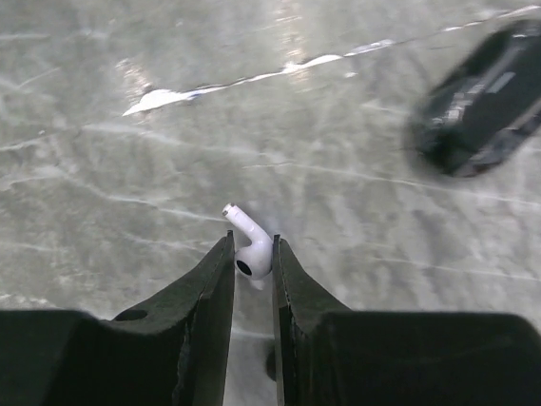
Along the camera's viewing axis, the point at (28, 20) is 0.144 metres out.
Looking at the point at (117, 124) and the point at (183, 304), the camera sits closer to the point at (183, 304).
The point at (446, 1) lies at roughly 0.151 metres from the camera.
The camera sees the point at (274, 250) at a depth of 0.149 metres.
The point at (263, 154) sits 0.158 metres from the camera.
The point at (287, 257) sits 0.129 metres from the camera.
